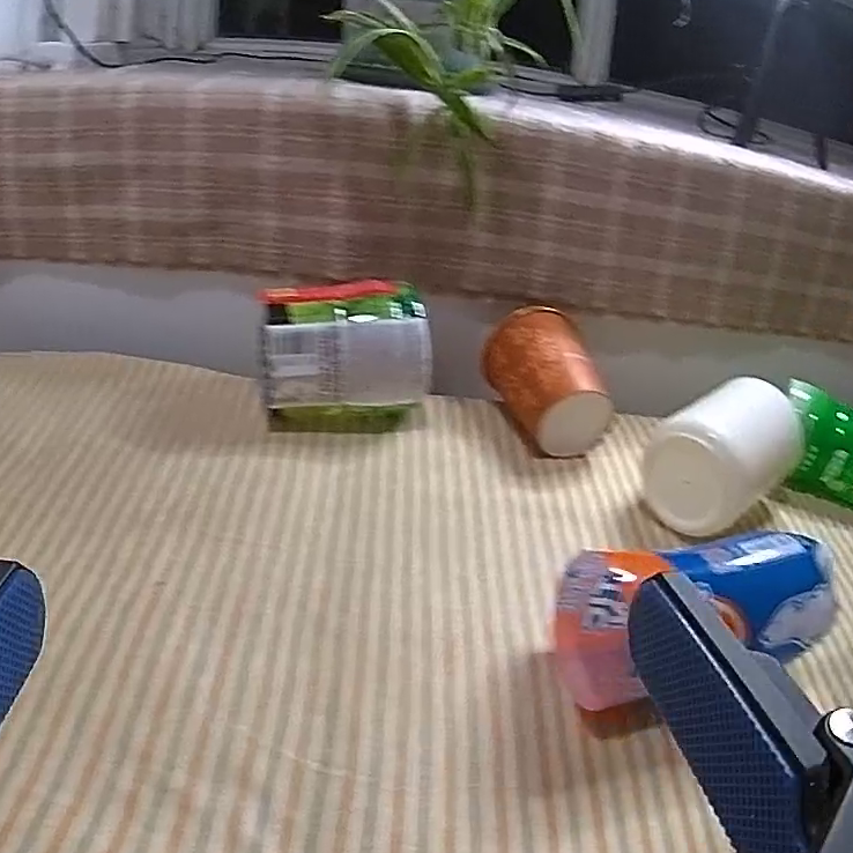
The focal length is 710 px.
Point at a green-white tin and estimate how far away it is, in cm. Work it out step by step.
Position in the image: (345, 362)
Opposite edges: (259, 356), (431, 356)
Size in pixels = 431 − 259 = 172 px
Actual size ≈ 10.2 cm
Depth = focal length × actual size / size in pixels = 710 × 10.2 / 172 = 42.1 cm
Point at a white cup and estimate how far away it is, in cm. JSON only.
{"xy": [720, 457], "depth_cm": 33.4}
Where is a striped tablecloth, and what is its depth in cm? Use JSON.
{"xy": [210, 682], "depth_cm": 26.4}
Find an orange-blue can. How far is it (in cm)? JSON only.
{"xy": [757, 583], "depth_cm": 24.3}
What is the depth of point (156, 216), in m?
0.490
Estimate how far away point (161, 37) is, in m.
1.085
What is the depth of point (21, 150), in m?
0.472
